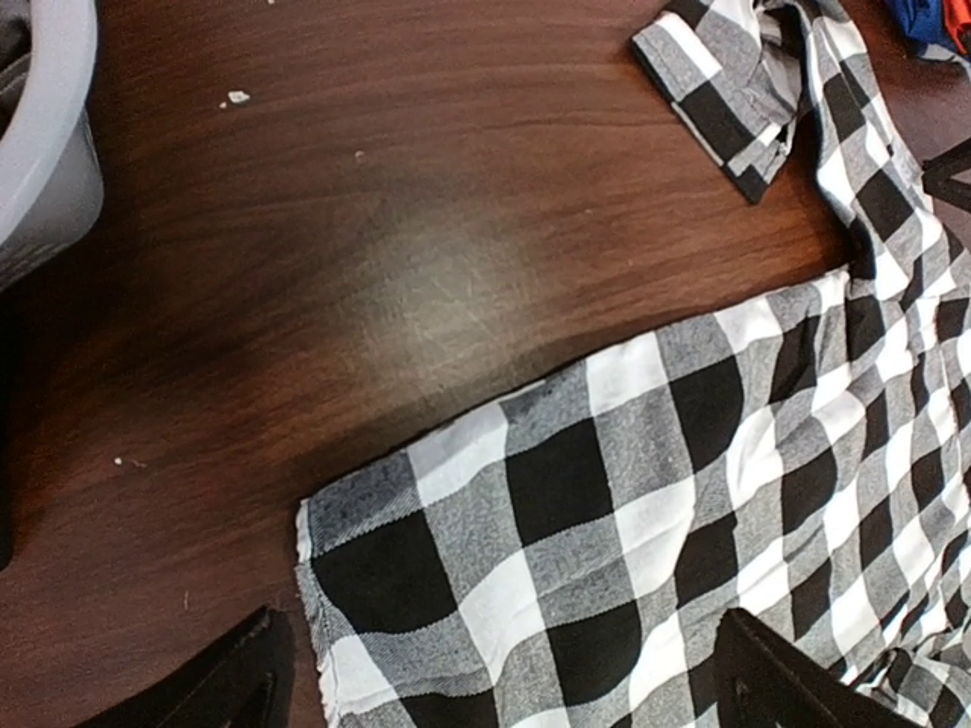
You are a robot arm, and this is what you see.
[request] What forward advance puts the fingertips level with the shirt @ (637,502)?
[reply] Around 97 mm
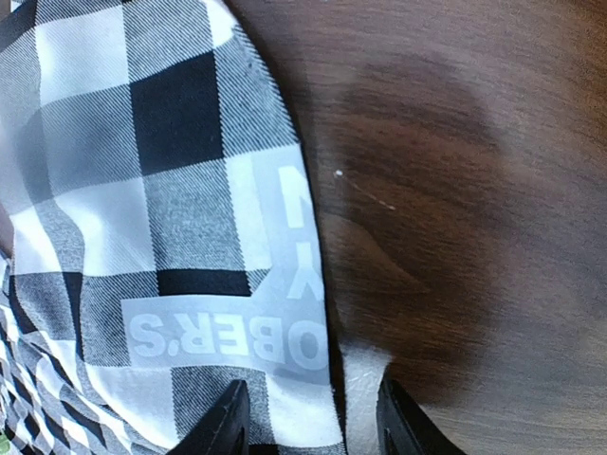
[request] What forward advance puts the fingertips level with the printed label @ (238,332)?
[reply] Around 15 mm
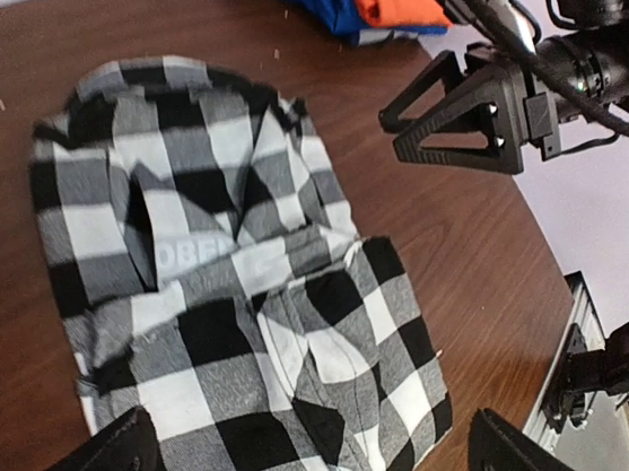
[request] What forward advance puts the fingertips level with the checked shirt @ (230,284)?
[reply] Around 144 mm
